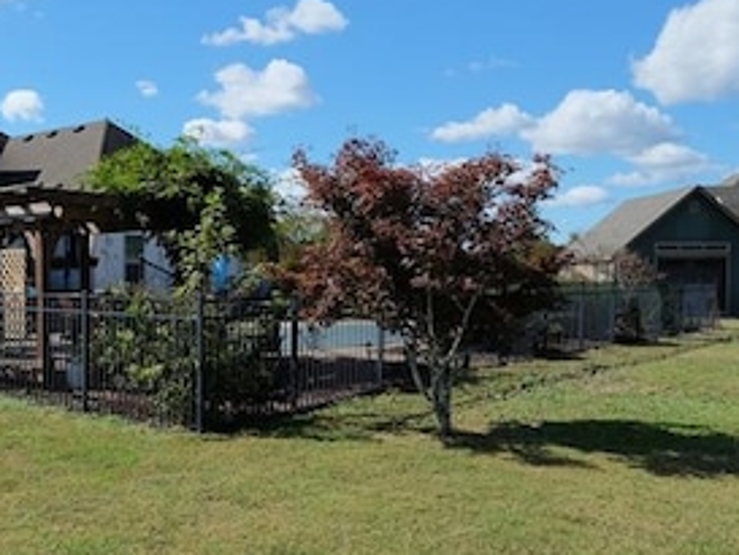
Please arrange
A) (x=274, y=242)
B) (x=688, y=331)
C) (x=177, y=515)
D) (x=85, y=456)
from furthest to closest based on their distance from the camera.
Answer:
(x=688, y=331)
(x=274, y=242)
(x=85, y=456)
(x=177, y=515)

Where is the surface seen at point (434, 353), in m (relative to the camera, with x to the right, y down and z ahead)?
(0.60, 0.75, 8.64)

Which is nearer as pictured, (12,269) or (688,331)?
(12,269)

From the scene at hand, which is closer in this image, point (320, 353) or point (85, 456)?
point (85, 456)

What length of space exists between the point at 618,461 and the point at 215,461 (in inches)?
136

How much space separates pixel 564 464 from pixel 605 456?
0.59 metres

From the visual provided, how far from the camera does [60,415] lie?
8.98m

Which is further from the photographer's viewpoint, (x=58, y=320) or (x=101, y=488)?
(x=58, y=320)

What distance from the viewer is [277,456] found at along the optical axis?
24.5 feet

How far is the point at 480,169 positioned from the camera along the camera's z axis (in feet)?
26.8

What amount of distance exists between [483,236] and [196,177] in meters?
5.31

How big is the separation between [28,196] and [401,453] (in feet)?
20.2

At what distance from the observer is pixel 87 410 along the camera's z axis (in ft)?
30.3

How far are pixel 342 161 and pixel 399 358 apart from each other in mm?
5766

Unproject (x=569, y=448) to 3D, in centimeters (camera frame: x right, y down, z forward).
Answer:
(181, 160, 838)

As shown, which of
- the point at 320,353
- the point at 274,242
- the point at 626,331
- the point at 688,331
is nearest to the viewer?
the point at 320,353

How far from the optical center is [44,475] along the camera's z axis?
21.1ft

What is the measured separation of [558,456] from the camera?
7987 millimetres

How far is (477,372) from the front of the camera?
14.7 metres

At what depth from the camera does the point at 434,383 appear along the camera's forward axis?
8.68 meters

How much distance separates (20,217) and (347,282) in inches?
211

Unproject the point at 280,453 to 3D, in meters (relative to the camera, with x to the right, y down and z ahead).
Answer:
(-0.80, 1.55, 7.59)

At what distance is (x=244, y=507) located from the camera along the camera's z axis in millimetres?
5810
